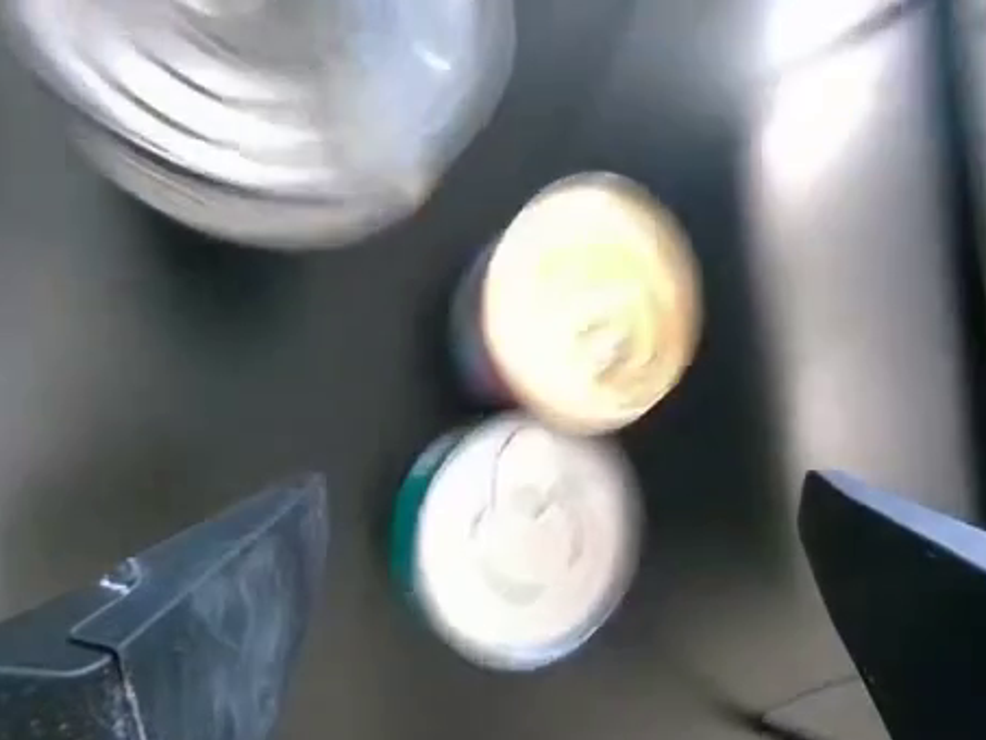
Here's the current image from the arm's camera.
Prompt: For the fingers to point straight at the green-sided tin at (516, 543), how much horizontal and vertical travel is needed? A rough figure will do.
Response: About 1 cm left and 8 cm down.

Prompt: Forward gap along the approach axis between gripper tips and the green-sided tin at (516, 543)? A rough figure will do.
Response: Around 12 cm to go.

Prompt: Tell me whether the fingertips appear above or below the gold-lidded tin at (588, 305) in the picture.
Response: The fingertips appear below the gold-lidded tin at (588, 305) in the picture.

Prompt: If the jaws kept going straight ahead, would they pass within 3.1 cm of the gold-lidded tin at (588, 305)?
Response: Yes

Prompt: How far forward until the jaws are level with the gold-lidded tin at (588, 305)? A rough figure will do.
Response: About 16 cm along the axis.

